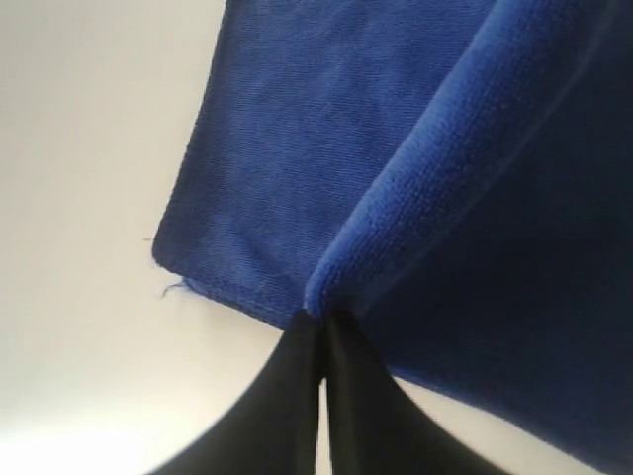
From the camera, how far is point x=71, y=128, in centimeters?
33.7

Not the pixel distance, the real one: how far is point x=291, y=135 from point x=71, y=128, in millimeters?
195

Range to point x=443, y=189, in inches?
4.8

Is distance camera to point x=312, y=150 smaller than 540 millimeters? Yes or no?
Yes

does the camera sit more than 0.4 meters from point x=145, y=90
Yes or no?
No

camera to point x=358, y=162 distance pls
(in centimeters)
20.3

